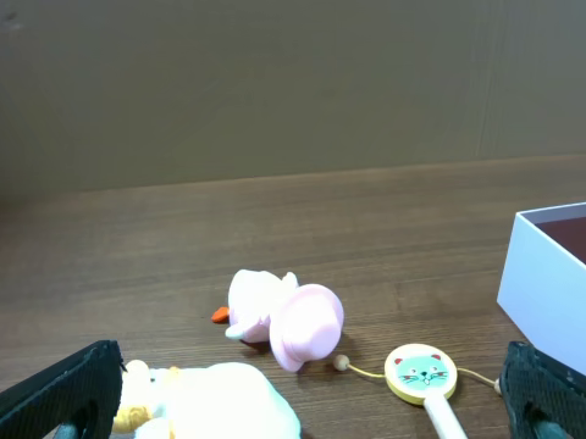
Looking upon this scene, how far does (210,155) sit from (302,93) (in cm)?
16.8

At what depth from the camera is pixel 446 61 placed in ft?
1.76

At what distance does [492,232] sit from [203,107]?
419 mm

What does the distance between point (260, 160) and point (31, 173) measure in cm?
35.7

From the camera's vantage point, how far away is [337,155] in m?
0.61

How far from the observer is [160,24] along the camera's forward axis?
524mm

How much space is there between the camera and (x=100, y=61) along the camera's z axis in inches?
21.58

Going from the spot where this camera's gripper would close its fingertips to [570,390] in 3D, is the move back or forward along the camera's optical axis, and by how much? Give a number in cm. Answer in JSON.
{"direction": "back", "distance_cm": 2.7}

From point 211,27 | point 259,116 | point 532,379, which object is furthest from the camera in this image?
point 259,116

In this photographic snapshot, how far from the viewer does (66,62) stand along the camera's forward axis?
21.63 inches

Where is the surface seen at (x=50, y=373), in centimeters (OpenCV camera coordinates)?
(-4.5, 2.9, 7.6)

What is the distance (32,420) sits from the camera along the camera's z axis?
0.226ft

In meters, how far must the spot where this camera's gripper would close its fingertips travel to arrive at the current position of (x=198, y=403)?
0.15

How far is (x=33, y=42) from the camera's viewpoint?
538mm

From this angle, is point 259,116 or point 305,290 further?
point 259,116

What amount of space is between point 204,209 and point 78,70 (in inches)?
10.07

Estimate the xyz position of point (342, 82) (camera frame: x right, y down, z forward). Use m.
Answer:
(0.070, -0.193, 0.555)

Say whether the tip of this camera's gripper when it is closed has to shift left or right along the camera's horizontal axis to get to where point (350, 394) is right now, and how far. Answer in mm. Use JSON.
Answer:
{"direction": "right", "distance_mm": 37}

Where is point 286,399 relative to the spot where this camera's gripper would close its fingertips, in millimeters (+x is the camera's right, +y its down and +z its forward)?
(-9, 94, 186)

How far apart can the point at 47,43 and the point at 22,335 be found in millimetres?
387

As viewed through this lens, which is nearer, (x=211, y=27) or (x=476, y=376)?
(x=476, y=376)

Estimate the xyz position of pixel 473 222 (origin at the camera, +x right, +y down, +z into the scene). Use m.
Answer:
(0.212, 0.004, 0.455)

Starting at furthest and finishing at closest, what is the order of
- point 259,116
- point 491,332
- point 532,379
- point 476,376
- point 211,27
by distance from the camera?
point 259,116, point 211,27, point 491,332, point 476,376, point 532,379

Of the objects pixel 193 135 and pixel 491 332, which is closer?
pixel 491 332

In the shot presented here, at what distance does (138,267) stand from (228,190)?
19.6 cm

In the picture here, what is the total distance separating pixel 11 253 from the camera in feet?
1.64

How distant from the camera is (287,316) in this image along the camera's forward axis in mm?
280
